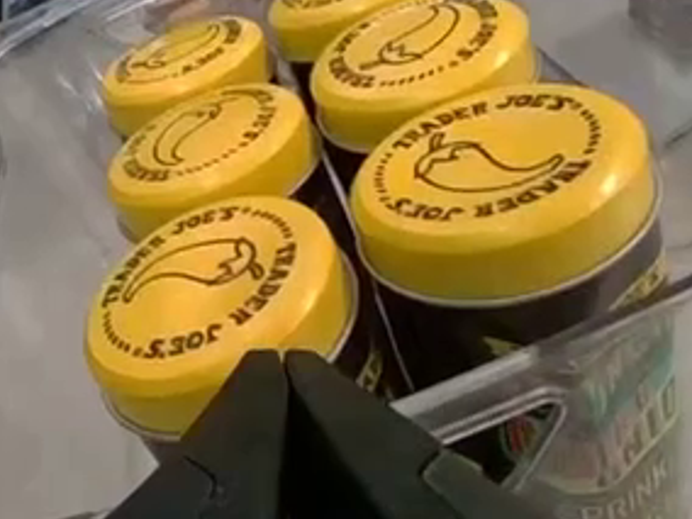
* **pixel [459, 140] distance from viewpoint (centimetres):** 14.7
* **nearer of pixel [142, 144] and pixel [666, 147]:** pixel [142, 144]
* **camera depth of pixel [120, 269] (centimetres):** 14.4
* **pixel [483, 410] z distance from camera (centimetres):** 12.7
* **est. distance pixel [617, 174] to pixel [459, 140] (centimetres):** 2.9
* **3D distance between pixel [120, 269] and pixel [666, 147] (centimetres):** 22.9
